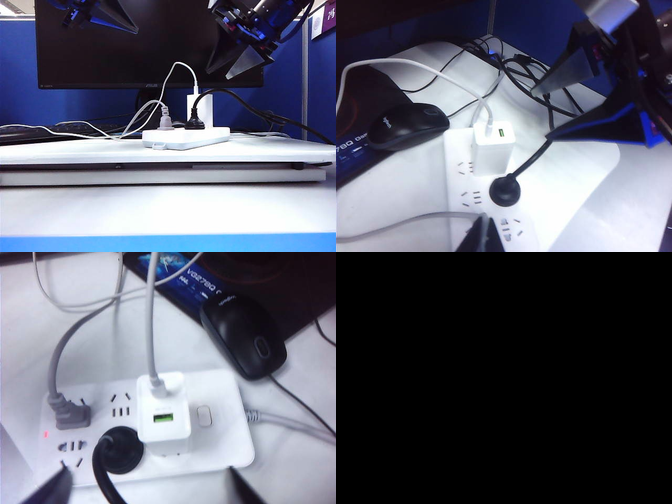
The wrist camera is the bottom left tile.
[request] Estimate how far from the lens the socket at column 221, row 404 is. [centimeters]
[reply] Roughly 22.0 cm.
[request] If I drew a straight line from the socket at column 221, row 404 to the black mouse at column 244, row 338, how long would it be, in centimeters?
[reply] Roughly 7.2 cm.
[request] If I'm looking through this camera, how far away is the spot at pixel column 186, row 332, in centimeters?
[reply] Roughly 29.4 cm.
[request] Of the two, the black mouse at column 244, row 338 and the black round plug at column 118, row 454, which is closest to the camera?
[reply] The black round plug.
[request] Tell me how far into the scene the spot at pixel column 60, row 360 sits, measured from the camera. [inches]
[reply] Roughly 11.1 in.
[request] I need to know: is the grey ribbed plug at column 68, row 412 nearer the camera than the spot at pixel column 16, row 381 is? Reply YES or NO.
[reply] YES.
